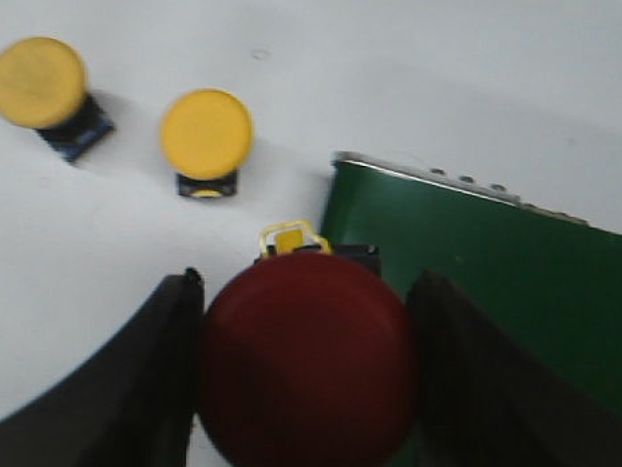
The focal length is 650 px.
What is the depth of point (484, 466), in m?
0.085
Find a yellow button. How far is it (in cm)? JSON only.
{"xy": [36, 83], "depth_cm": 26.2}
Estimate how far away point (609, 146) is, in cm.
37.2
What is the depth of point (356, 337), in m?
0.108
